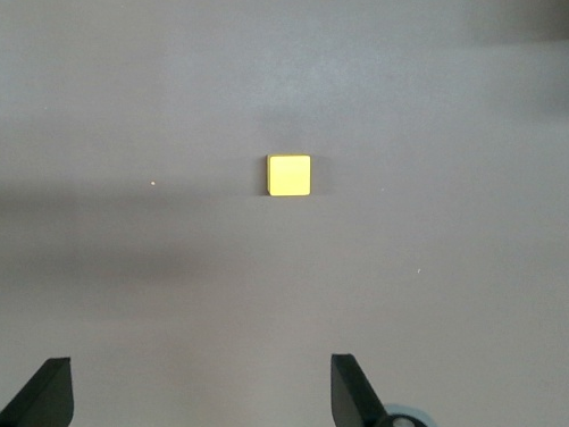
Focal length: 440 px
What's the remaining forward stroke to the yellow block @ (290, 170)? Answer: around 39.3cm
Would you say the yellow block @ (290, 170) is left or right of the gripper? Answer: right
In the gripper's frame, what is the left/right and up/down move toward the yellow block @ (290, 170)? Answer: right by 8.8cm; up by 5.6cm
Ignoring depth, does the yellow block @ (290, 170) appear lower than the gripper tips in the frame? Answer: no
